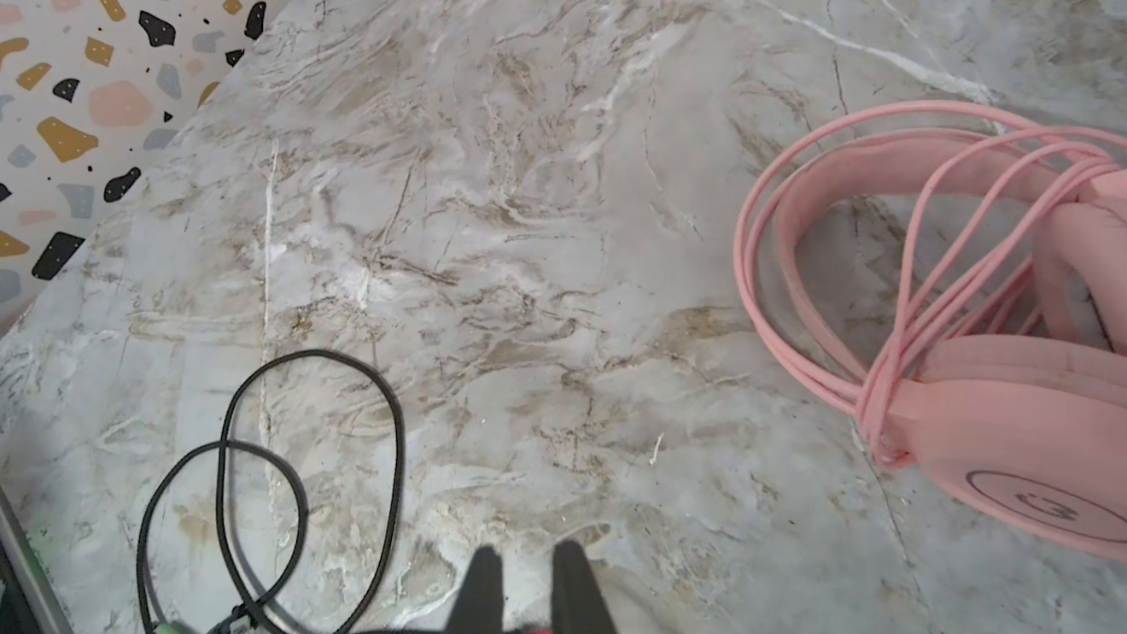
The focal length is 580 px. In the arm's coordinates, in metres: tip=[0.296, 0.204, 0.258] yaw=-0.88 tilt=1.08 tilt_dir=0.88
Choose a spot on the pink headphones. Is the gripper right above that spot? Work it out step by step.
Pink headphones: at (1123, 447)
Spot straight below the gripper: (681, 622)
Error right in the picture ≈ 0.159 m
Error up in the picture ≈ 0.041 m
Picture right, in the arm's axes = (cos(yaw), sin(yaw)) = (cos(-0.88), sin(-0.88)) = (0.637, -0.771)
Picture up, in the arm's axes = (-sin(yaw), cos(yaw)) = (0.771, 0.637)
Move = error right * picture right + error up * picture up = 0.159 * (0.637, -0.771) + 0.041 * (0.771, 0.637) = (0.133, -0.096) m
Goal = tip + move = (0.296, 0.204) + (0.133, -0.096) = (0.429, 0.108) m
Distance to move = sqrt(0.133^2 + (-0.096)^2) = 0.164 m
Lined up (within 0.02 m)? 0.164 >= 0.02, so no
